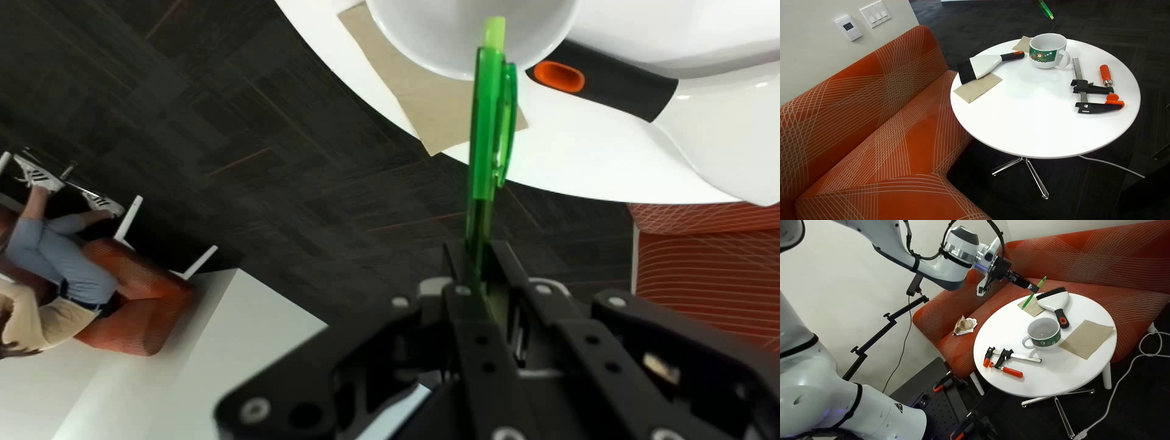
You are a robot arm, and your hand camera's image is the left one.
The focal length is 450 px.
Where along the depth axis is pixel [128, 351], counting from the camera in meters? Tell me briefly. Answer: It's about 3.65 m away.
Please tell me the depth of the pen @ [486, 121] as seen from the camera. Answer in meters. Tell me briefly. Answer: It's roughly 0.15 m from the lens.
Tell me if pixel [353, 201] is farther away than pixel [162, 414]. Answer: Nope
